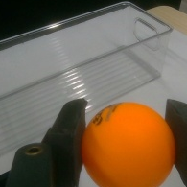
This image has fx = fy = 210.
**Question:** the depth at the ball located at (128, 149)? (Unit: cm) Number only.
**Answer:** 7.0

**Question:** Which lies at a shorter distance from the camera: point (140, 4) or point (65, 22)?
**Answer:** point (65, 22)

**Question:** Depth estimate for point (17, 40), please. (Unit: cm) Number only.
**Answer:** 25.9

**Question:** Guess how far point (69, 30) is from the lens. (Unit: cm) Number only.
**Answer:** 28.4

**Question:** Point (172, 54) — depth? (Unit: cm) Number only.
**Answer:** 32.7

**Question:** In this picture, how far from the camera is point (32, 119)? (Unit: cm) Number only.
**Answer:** 22.8

